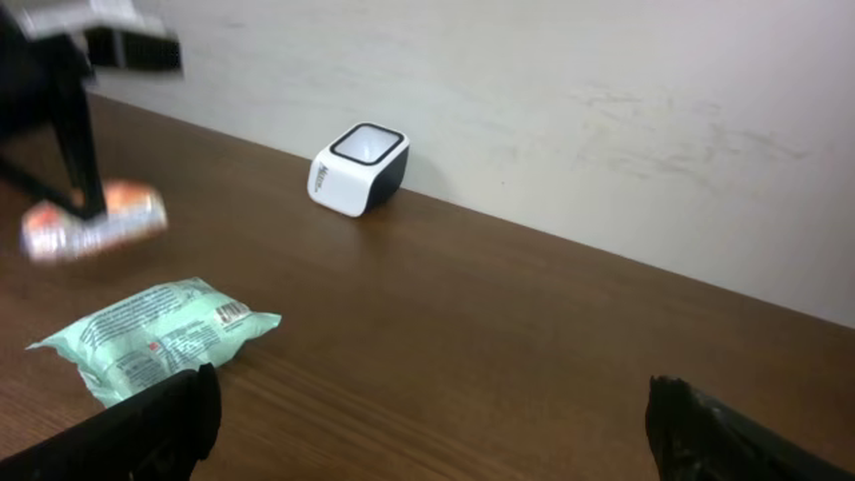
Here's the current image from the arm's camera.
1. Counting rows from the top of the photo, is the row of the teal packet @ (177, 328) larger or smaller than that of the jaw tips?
smaller
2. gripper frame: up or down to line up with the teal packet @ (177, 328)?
down
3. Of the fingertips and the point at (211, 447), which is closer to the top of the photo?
the fingertips
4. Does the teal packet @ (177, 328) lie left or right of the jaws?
left
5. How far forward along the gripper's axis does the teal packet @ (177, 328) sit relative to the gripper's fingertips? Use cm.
15.4 cm
